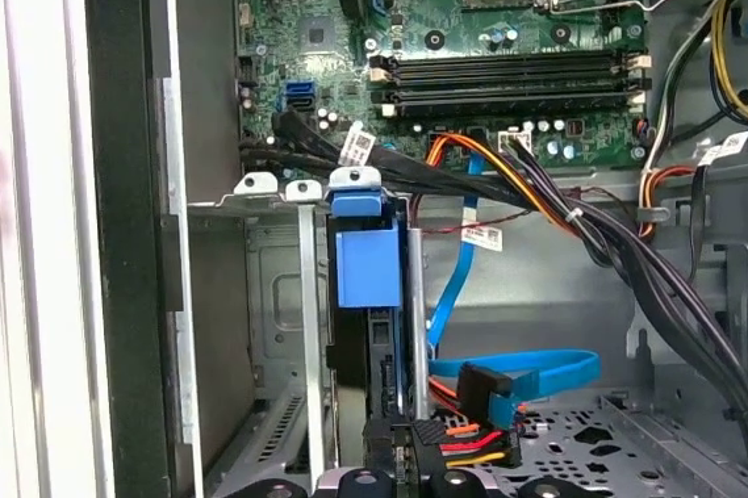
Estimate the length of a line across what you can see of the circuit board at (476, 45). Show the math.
Real span ≈ 24.4 cm
Opposite edges: (238, 45), (643, 45)
Span in pixels = 643 − 238 = 405 px
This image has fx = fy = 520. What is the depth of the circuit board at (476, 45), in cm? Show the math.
Depth = focal length × real span ÷ span in pixels = 520 × 24.4 ÷ 405 = 31.3 cm
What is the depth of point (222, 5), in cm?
29.2
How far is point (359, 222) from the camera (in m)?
0.181
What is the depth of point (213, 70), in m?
0.264
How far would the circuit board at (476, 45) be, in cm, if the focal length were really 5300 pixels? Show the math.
Depth = focal length × real span ÷ span in pixels = 5300 × 24.4 ÷ 405 = 319.3 cm
